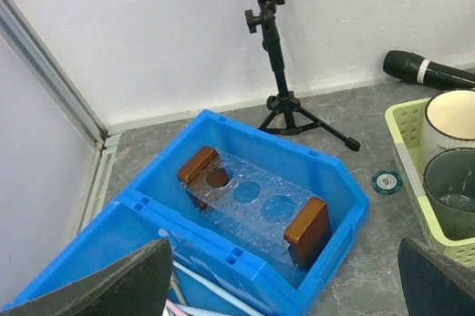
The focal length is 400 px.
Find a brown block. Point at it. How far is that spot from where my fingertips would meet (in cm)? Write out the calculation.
Where the fingertips would meet: pixel (284, 249), depth ≈ 14.9 cm
Brown block: pixel (308, 230), depth ≈ 42.9 cm
Ahead = object depth − fingertip depth = 42.9 − 14.9 = 28.0 cm
Right of the fingertips ≈ 2.2 cm
Down from the fingertips ≈ 1.5 cm
Distance = √(ahead² + right² + down²) = √(28.0² + 2.2² + 1.5²) = 28.1 cm
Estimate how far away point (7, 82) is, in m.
0.546
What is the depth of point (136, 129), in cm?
68.6
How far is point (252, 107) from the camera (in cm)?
67.3
